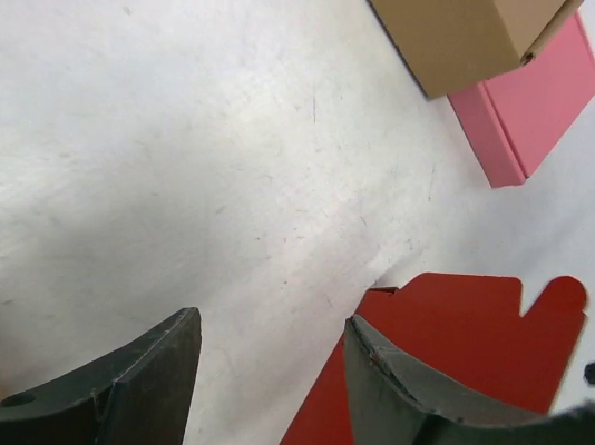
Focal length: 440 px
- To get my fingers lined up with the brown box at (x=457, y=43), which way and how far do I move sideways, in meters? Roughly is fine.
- Right: 0.10 m
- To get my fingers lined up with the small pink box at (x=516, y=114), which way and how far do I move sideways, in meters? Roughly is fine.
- Right: 0.16 m
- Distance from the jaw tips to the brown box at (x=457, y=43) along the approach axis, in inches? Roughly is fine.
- 7 in
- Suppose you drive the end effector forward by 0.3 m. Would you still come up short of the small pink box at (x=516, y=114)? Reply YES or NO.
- NO
